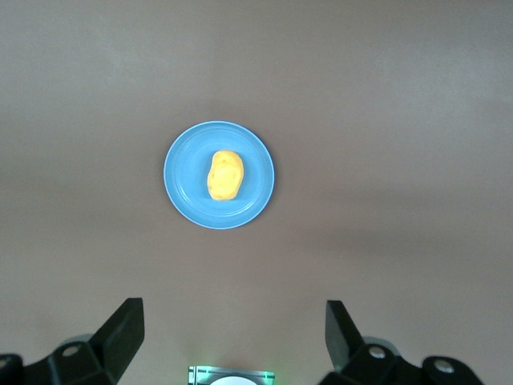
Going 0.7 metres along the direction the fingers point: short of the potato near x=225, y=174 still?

no

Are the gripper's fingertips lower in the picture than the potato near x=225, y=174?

yes

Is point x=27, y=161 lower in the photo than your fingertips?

no

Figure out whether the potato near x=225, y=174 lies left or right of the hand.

left

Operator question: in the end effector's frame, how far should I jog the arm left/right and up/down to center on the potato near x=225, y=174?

0.042 metres to the left / 0.050 metres up

